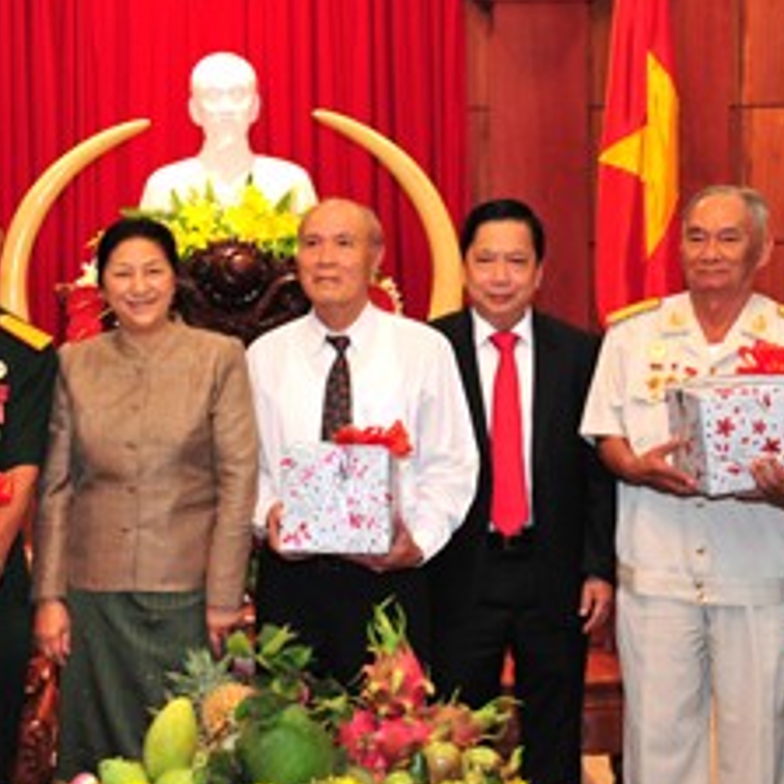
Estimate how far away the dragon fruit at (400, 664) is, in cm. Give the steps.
Edges: (377, 605), (418, 712)
Real span ≈ 15.9 cm
Span in the image = √((418 − 377)² + (712 − 605)²) = 115 px
Focal length ≈ 1930 px
Distance = focal length × real span ÷ span in the image = 1930 × 15.9 ÷ 115 = 266.8 cm
